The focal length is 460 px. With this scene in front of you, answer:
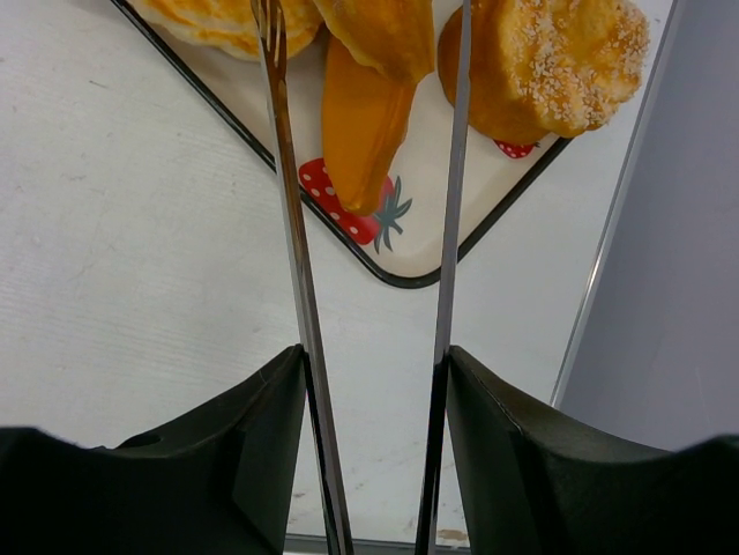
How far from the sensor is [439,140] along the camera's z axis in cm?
33.8

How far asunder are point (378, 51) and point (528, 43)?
10.3 centimetres

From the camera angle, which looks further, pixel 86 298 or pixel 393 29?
pixel 86 298

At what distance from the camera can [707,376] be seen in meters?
0.34

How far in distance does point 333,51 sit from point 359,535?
35.6cm

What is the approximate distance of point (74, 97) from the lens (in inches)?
10.52

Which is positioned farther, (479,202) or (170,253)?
(479,202)

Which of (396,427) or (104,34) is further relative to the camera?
(396,427)

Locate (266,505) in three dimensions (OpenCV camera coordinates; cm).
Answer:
(-2.3, 4.6, 9.3)

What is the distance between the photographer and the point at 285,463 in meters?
0.11

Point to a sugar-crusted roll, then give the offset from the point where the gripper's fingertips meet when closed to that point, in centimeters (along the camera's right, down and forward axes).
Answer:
(553, 65), offset (10.7, -15.0, 12.1)

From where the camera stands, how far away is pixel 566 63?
270 mm

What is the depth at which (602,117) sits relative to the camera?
28.3 centimetres

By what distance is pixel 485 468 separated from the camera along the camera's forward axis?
0.10 m

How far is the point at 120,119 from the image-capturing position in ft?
0.91

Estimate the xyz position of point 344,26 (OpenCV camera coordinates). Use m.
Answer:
(-0.016, -0.118, 0.206)

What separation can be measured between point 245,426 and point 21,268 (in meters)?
0.27

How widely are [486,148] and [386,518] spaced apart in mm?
306
